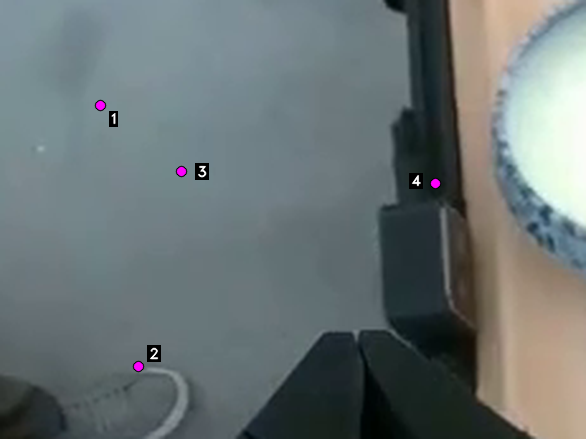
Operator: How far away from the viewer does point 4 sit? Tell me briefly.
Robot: Depth: 309 millimeters.
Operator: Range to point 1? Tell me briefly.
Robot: The camera is 1420 millimeters from point 1.
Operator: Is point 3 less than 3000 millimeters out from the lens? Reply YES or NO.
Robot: YES
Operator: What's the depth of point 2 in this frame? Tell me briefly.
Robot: Point 2 sits about 1223 millimeters away.
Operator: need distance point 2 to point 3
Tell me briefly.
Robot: Somewhere around 316 millimeters.
